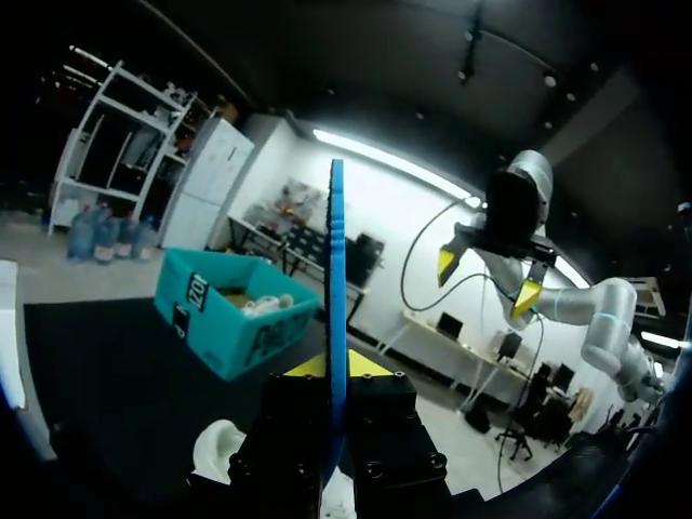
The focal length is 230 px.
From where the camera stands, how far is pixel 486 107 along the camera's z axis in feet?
5.705

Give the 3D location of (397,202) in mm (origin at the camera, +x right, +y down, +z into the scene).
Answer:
(747, -915, 3206)

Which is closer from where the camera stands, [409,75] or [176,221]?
[409,75]

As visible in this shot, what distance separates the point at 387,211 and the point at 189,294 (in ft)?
10.182

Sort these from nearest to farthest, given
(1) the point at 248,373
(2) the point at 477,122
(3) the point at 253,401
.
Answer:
(3) the point at 253,401, (1) the point at 248,373, (2) the point at 477,122

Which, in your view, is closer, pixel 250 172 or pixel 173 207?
pixel 173 207

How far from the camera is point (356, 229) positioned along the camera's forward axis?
327.5 cm

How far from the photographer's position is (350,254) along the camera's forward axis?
114.89 inches

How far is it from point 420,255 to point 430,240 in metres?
0.271

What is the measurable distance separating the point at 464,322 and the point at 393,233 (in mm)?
1658

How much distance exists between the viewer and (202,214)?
277.7 centimetres

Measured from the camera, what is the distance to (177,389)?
0.862ft

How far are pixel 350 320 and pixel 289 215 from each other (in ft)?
6.043

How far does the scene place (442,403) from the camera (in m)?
2.251

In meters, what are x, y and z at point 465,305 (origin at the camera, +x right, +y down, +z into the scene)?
(1.685, 0.569, 2.891)

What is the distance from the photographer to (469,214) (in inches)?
117.16

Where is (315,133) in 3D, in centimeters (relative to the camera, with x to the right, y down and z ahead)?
(-47.8, -201.9, 306.9)

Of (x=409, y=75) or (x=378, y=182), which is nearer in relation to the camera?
(x=409, y=75)

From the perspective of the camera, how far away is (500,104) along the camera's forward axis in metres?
1.549

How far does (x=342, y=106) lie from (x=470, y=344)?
4.099 metres

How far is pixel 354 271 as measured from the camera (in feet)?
9.535

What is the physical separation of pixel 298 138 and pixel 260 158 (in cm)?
97.1

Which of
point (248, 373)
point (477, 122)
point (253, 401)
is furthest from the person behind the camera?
point (477, 122)
